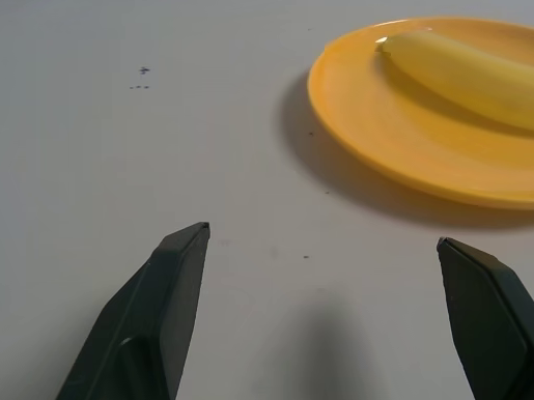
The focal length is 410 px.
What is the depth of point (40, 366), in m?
0.142
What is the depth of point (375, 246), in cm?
17.0
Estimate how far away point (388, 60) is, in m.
0.255
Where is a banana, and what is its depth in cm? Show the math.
Pixel: (517, 94)
Edge pixels: (491, 118), (507, 60)
Span in pixels = √((507 − 491)² + (118 − 60)²) = 60 px
True span ≈ 3.0 cm
Distance = focal length × true span / span in pixels = 410 × 3.0 / 60 = 20.5 cm
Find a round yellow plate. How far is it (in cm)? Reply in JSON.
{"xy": [442, 149], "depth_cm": 21.0}
